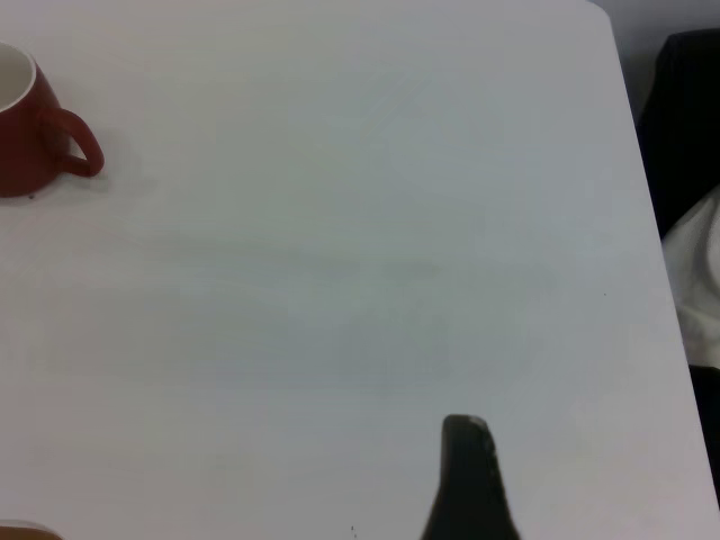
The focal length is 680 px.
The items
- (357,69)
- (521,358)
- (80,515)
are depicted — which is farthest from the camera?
(357,69)

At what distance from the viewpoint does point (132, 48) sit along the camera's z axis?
62.4 cm

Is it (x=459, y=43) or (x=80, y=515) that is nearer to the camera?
(x=80, y=515)

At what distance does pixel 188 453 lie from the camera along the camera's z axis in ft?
1.485

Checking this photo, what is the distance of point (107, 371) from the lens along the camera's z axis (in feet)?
1.561

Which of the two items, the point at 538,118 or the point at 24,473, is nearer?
the point at 24,473

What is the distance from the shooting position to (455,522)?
0.300ft

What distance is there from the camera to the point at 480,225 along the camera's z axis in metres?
0.561

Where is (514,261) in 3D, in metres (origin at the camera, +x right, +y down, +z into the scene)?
(0.128, -0.011, 0.547)

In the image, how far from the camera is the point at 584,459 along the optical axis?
1.549ft

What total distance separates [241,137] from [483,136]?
212 millimetres

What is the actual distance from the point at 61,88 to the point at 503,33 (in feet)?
1.356

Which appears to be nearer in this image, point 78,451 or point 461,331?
point 78,451

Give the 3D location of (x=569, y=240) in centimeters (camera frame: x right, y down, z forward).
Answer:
(17.6, -2.9, 56.1)

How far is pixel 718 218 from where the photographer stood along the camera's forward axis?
0.674 metres

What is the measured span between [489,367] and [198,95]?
1.125 feet

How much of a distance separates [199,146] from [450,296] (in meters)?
0.244

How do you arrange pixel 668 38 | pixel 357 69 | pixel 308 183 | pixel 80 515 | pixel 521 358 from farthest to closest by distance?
pixel 668 38, pixel 357 69, pixel 308 183, pixel 521 358, pixel 80 515

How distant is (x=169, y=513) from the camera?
0.434m

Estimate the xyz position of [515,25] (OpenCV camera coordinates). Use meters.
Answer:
(0.160, -0.248, 0.683)

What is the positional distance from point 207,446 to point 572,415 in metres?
0.254

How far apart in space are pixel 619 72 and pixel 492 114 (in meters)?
0.144

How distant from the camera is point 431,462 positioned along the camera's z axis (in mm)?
463
